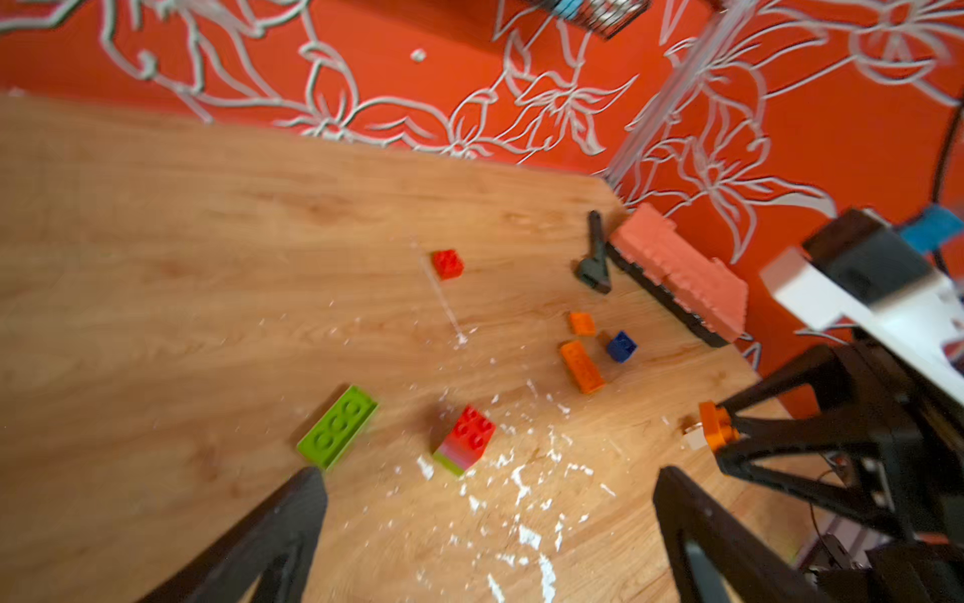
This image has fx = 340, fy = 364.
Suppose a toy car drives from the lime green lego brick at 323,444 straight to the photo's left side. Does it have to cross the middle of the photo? no
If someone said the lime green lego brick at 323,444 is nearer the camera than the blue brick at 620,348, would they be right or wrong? right
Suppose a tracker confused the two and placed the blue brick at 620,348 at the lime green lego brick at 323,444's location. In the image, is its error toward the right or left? left
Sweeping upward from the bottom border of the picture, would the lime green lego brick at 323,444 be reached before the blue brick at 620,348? yes
